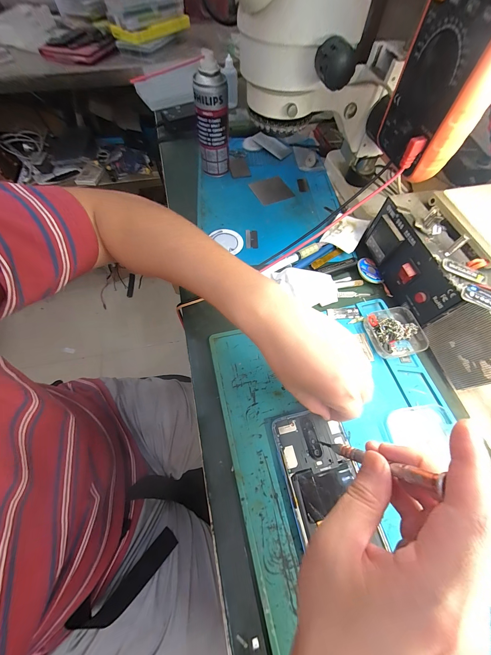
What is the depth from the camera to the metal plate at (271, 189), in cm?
43.6
